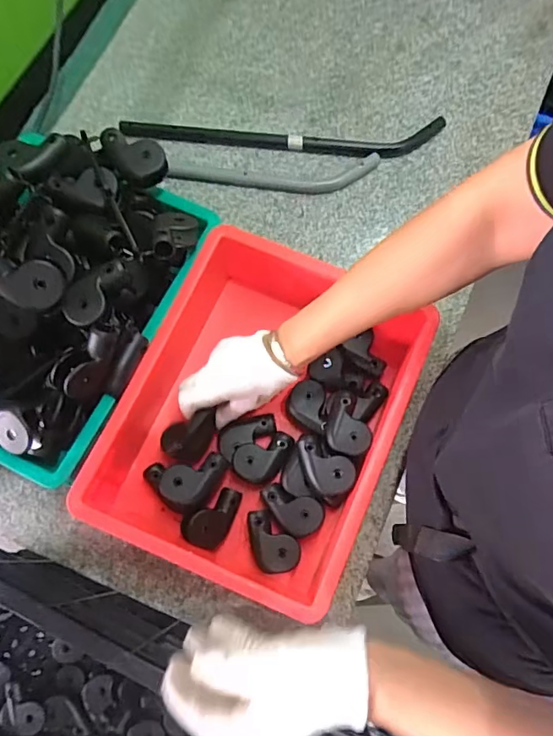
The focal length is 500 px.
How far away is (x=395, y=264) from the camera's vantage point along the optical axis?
435mm

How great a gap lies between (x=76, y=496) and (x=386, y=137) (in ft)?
1.926

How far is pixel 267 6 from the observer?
0.777m

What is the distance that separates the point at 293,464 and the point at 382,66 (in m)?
0.566

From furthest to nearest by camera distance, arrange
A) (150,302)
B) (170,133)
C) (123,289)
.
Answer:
(170,133), (150,302), (123,289)

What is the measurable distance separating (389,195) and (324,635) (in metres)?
0.543

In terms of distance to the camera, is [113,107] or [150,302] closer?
[150,302]

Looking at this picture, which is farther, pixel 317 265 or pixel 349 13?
pixel 349 13

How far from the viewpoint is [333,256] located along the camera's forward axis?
65.2cm

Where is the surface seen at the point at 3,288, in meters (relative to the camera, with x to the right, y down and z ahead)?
(-0.229, -0.063, 0.440)

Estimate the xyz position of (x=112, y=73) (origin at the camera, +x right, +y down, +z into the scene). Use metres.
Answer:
(-0.225, -0.397, 0.751)

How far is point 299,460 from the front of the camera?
0.530 metres

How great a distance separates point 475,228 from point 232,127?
44.6 centimetres

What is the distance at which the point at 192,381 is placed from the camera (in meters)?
0.509

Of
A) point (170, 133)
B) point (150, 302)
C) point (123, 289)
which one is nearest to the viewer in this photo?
point (123, 289)

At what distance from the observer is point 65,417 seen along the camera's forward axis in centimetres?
48.0

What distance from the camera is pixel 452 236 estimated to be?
40.4cm

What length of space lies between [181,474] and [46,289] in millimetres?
213

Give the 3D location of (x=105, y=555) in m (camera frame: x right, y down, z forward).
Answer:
(-0.184, 0.206, 0.530)

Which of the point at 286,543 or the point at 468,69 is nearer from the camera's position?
the point at 286,543

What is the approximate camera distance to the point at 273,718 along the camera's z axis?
290 mm

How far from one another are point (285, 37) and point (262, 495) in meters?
0.641

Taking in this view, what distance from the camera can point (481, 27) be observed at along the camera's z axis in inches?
29.44
